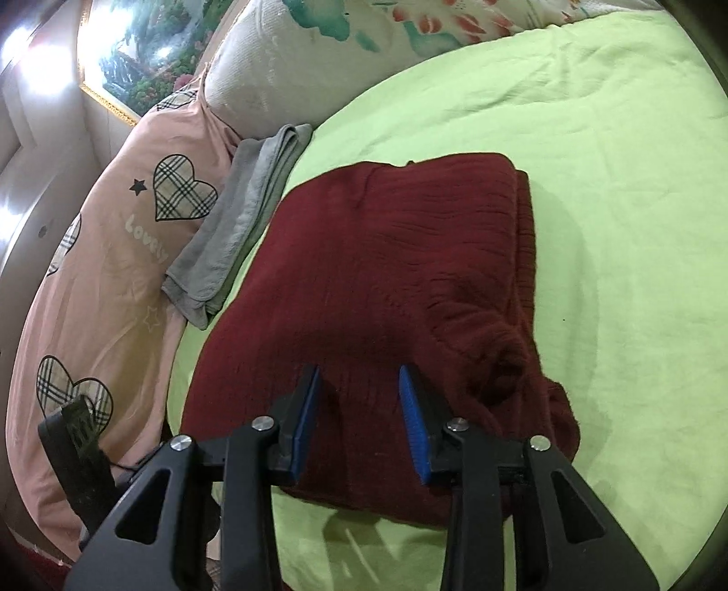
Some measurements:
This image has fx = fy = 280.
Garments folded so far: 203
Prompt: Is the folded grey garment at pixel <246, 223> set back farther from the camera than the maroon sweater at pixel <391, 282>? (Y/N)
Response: Y.

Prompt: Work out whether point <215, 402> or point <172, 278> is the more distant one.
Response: point <172, 278>

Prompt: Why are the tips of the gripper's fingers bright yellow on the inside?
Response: They aren't yellow; the inner sides of the fingertips are blue.

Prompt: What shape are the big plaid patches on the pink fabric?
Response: They are heart-shaped.

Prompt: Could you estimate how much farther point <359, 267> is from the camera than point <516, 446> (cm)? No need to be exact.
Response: 8

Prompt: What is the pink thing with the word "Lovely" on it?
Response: It looks like a pillow or cushion in a pink printed cover.

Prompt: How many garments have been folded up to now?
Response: 203 garments

